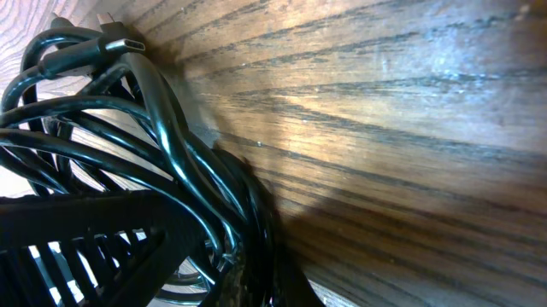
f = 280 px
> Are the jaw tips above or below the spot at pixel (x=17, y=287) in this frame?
In the frame, the jaw tips are above the spot at pixel (x=17, y=287).
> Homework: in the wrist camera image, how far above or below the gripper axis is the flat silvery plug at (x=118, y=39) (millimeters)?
67 mm up.
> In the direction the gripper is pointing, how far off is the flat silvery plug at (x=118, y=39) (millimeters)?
33 mm.
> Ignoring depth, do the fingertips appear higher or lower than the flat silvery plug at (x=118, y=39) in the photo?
In the photo, the fingertips appear lower than the flat silvery plug at (x=118, y=39).
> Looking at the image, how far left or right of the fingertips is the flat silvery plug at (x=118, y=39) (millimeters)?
Close to 54 mm left.
